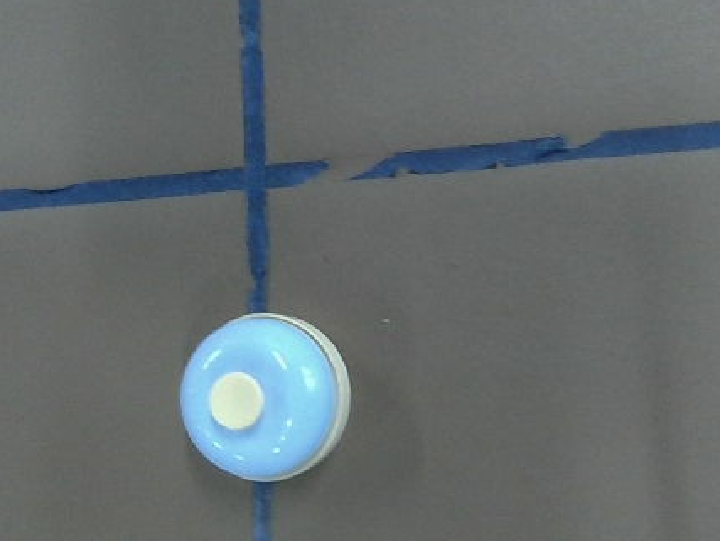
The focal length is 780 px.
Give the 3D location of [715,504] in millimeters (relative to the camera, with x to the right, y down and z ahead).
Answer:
(125, 83, 282)

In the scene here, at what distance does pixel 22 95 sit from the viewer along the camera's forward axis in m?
0.355

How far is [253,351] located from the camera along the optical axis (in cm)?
28.2

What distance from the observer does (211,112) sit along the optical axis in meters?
0.335

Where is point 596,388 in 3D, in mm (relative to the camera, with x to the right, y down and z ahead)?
(87, 44, 293)

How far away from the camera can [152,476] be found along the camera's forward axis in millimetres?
324

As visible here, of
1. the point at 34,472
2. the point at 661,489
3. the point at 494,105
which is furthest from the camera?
the point at 34,472

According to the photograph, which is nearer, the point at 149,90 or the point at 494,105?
the point at 494,105

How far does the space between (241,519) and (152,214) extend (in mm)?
134

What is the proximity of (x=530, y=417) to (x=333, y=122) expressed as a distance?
141 mm

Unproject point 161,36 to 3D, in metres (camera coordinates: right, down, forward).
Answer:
(-0.089, -0.105, 0.343)

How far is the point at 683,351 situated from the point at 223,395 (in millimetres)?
167

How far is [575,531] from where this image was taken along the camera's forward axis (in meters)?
0.289

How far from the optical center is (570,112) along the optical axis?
0.999 feet

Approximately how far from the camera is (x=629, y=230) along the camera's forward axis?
29.6 centimetres

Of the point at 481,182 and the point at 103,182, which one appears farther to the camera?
the point at 103,182

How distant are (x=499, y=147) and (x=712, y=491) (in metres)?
0.147

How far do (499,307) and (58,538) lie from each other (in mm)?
211

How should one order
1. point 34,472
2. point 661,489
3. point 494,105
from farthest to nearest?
point 34,472
point 494,105
point 661,489

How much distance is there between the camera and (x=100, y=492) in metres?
0.328

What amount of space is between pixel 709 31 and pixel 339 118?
0.144 metres

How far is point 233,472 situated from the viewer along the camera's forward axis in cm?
28.7

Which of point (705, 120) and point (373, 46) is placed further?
point (373, 46)
